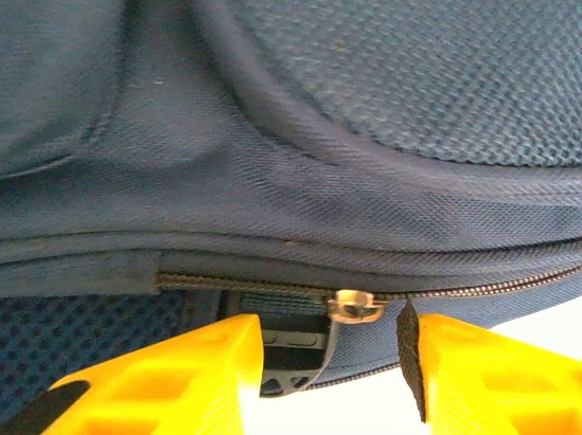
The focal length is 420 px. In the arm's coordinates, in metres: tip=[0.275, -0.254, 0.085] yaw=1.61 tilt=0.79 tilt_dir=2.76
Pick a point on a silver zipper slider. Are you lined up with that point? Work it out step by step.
Silver zipper slider: at (354, 304)
Where the gripper would land if lowered straight down: (313, 325)
Gap right in the image: about 0.008 m
Gap up in the image: about 0.006 m
Image right, in the arm's axes = (cos(yaw), sin(yaw)) = (cos(1.61), sin(1.61)) = (-0.039, 0.999)
Image up, in the arm's axes = (-sin(yaw), cos(yaw)) = (-0.999, -0.039)
Move = gap right * image right + gap up * image up = 0.008 * (-0.039, 0.999) + 0.006 * (-0.999, -0.039) = (-0.006, 0.008) m
Goal = tip + move = (0.275, -0.254) + (-0.006, 0.008) = (0.269, -0.246) m
Length of the move = sqrt((-0.006)^2 + 0.008^2) = 0.010 m
Lined up (within 0.02 m)? 0.010 < 0.02, so yes
